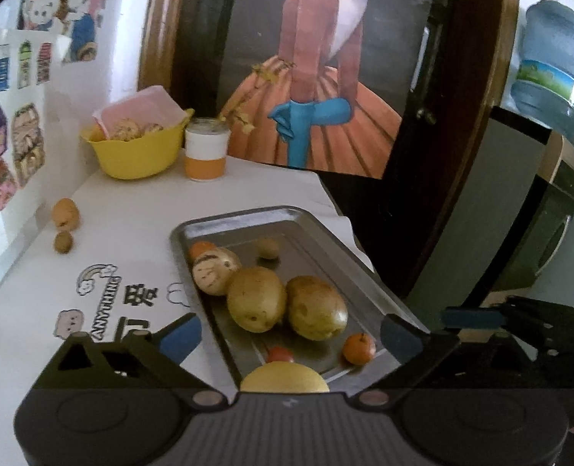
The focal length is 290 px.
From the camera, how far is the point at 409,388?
0.196 ft

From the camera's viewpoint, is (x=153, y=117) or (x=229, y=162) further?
(x=229, y=162)

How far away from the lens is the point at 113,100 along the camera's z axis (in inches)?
19.64

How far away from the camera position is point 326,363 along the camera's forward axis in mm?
233

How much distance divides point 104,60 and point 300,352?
2.063 ft

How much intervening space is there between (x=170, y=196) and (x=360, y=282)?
0.33 meters

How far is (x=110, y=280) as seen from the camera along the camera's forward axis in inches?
10.51

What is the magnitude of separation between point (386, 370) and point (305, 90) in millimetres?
772

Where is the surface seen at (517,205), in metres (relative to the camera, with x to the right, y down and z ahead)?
(0.574, -0.077, 0.531)

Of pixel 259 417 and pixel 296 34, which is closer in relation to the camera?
pixel 259 417

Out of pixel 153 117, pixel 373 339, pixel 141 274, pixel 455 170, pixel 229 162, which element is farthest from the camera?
pixel 455 170

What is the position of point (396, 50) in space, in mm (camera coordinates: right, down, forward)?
(345, -587, 714)

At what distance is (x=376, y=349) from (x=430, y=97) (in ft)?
3.00

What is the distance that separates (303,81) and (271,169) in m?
0.35

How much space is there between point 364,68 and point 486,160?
1.490 feet

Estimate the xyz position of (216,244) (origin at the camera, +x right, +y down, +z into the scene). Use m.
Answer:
(-0.090, 0.014, 0.353)

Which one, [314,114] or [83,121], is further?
[314,114]

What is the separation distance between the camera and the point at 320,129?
84.2 centimetres

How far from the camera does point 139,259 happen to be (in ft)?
1.00

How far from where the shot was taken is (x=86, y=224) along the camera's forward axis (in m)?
0.34

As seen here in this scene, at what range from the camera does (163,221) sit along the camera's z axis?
0.38 m

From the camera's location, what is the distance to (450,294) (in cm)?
76.3

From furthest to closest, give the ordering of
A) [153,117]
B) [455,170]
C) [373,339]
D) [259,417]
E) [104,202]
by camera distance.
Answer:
[455,170] → [153,117] → [104,202] → [373,339] → [259,417]
